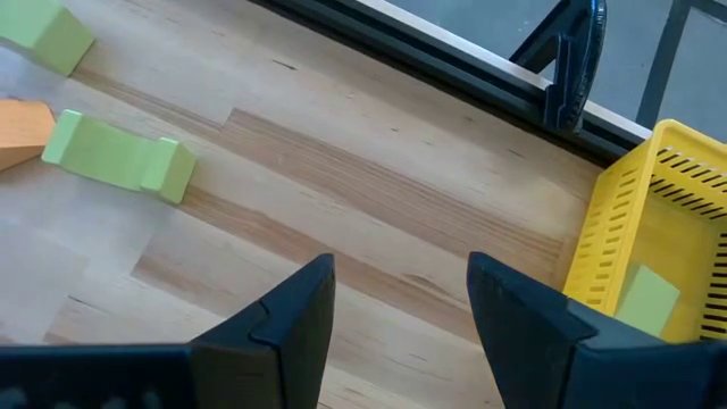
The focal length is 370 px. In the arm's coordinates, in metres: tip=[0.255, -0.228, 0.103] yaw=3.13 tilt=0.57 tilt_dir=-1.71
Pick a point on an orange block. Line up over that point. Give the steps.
Orange block: at (26, 115)
Going straight down, the gripper lands at: (372, 275)
Gap right in the image ≈ -0.195 m
Gap up in the image ≈ 0.086 m
Image right, in the arm's axes = (cos(yaw), sin(yaw)) = (cos(3.13), sin(3.13)) = (-1.000, 0.012)
Image up, in the arm's axes = (-sin(yaw), cos(yaw)) = (-0.012, -1.000)
Move = gap right × image right + gap up × image up = -0.195 × (-1.000, 0.012) + 0.086 × (-0.012, -1.000) = (0.194, -0.088) m
New position = tip + move = (0.255, -0.228) + (0.194, -0.088) = (0.449, -0.316) m
Length of the move = √(0.194² + (-0.088)²) = 0.213 m
Already lined up (within 0.02 m)? 0.213 ≥ 0.02, so no
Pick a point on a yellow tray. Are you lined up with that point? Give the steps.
Yellow tray: at (654, 225)
Going straight down, the gripper lands at: (372, 275)
Gap right in the image ≈ 0.191 m
Gap up in the image ≈ 0.033 m
Image right, in the arm's axes = (cos(yaw), sin(yaw)) = (cos(3.13), sin(3.13)) = (-1.000, 0.012)
Image up, in the arm's axes = (-sin(yaw), cos(yaw)) = (-0.012, -1.000)
Move = gap right × image right + gap up × image up = 0.191 × (-1.000, 0.012) + 0.033 × (-0.012, -1.000) = (-0.191, -0.031) m
New position = tip + move = (0.255, -0.228) + (-0.191, -0.031) = (0.064, -0.259) m
Length of the move = √((-0.191)² + (-0.031)²) = 0.193 m
Lined up (within 0.02 m)? 0.193 ≥ 0.02, so no
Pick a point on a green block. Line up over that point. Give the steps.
Green block: at (142, 165)
Going straight down, the gripper lands at: (372, 275)
Gap right in the image ≈ -0.132 m
Gap up in the image ≈ 0.059 m
Image right, in the arm's axes = (cos(yaw), sin(yaw)) = (cos(3.13), sin(3.13)) = (-1.000, 0.012)
Image up, in the arm's axes = (-sin(yaw), cos(yaw)) = (-0.012, -1.000)
Move = gap right × image right + gap up × image up = -0.132 × (-1.000, 0.012) + 0.059 × (-0.012, -1.000) = (0.131, -0.061) m
New position = tip + move = (0.255, -0.228) + (0.131, -0.061) = (0.386, -0.289) m
Length of the move = √(0.131² + (-0.061)²) = 0.145 m
Already lined up (within 0.02 m)? 0.145 ≥ 0.02, so no
